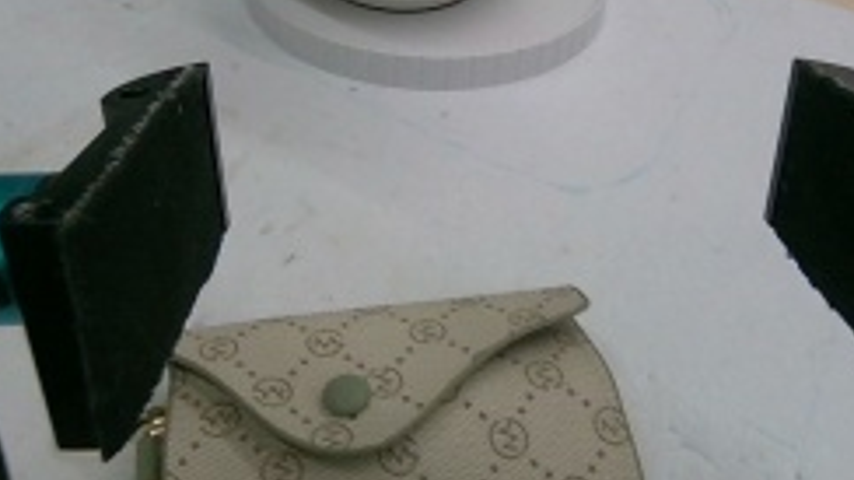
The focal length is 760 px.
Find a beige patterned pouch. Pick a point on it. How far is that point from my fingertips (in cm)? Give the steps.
Where the fingertips would meet: at (496, 194), depth ≈ 11.2 cm
Beige patterned pouch: at (393, 436), depth ≈ 15.4 cm
Ahead = object depth - fingertip depth = 15.4 - 11.2 = 4.2 cm
Right of the fingertips ≈ -1.7 cm
Down from the fingertips ≈ 5.2 cm
Total distance = sqrt(ahead^2 + right^2 + down^2) = sqrt(4.2^2 + (-1.7)^2 + 5.2^2) = 6.9 cm
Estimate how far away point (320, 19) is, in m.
0.308
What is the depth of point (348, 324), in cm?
17.7
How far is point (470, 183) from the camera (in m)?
0.259
